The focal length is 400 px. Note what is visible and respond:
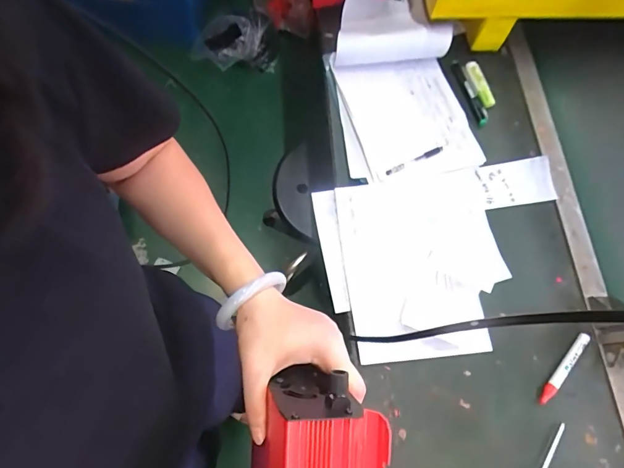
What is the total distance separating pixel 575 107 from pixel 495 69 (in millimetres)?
194

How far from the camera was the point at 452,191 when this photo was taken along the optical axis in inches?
28.15

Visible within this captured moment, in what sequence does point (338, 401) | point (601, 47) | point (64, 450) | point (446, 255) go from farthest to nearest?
point (601, 47) → point (446, 255) → point (338, 401) → point (64, 450)

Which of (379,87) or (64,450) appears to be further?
(379,87)

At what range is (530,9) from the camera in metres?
0.687

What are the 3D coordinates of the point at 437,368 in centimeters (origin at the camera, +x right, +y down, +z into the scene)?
(19.2, 20.8, 61.6)

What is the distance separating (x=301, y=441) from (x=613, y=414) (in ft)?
1.882

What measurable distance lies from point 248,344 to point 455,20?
28.53 inches

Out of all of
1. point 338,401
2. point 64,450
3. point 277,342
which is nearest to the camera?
point 64,450

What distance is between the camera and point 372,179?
0.703m

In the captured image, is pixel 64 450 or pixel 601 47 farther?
pixel 601 47

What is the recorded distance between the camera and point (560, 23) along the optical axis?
2.349ft

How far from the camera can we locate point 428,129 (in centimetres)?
73.8

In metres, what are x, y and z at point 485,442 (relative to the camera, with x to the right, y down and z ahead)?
(0.250, 0.302, 0.578)

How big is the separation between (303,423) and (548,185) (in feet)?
2.165

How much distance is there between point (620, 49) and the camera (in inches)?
29.43

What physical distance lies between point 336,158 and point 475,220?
27.0cm

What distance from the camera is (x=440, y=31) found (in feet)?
2.444

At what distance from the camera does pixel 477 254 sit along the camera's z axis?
0.678 m

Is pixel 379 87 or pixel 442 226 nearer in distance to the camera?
pixel 442 226

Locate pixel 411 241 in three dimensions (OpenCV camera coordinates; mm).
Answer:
(165, 13, 668)

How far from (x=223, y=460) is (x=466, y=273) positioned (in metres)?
0.808

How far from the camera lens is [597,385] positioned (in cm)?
60.8
